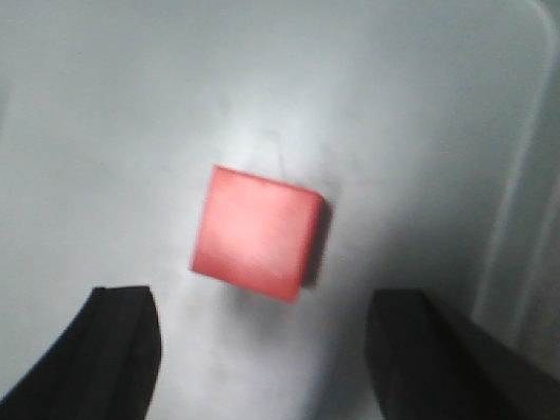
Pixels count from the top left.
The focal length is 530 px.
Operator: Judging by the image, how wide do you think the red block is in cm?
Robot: Best guess: 3.5 centimetres.
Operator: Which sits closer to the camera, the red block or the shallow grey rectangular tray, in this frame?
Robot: It's the red block.
